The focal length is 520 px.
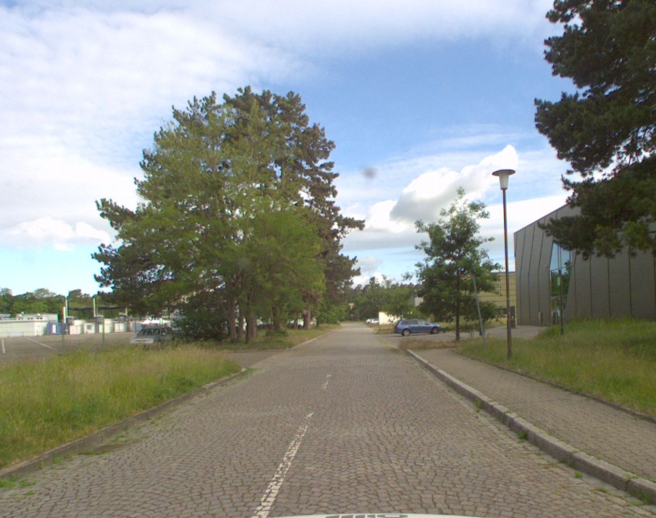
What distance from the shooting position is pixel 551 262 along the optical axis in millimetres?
44852

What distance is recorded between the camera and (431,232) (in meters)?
26.2

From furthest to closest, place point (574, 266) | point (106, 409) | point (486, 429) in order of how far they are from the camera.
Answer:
1. point (574, 266)
2. point (106, 409)
3. point (486, 429)

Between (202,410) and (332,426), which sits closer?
(332,426)

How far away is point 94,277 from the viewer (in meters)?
37.3

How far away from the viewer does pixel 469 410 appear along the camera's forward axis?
8.60m

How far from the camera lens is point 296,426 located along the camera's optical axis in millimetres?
7363

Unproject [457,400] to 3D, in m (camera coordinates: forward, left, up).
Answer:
(9.62, -2.53, -2.70)

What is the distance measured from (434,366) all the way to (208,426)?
9.00 metres

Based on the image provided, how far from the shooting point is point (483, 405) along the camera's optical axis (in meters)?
8.80

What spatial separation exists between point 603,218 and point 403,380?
7.80 metres

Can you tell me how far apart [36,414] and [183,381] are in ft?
16.1

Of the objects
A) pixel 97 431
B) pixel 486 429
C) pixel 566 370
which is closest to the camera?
pixel 486 429

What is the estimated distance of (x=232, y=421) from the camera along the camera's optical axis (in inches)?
314

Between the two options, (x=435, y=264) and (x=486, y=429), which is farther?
(x=435, y=264)

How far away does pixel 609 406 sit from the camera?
7.32 metres

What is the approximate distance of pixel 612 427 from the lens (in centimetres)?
618

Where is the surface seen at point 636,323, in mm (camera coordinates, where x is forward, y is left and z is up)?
(26988, -16925, -3426)

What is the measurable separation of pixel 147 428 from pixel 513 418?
5896 mm

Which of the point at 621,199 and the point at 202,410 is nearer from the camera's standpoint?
the point at 202,410

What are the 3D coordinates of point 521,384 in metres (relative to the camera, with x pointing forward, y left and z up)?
(10.18, -4.01, -2.53)

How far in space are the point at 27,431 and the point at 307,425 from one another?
12.4 feet

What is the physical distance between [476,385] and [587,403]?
305cm
